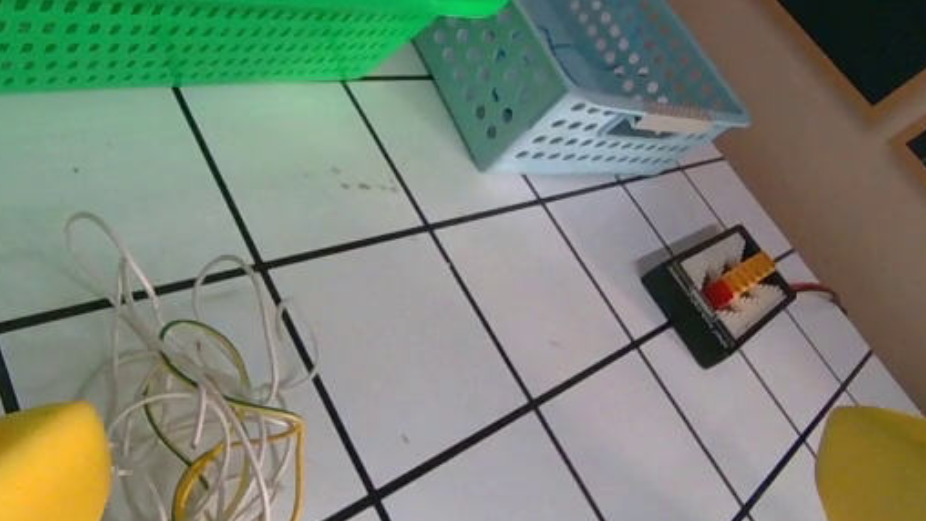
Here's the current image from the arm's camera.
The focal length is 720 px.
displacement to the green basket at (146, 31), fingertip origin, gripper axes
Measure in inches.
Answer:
4.5in left; 0.2in up; 7.5in forward.
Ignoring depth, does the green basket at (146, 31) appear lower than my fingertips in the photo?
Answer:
No.
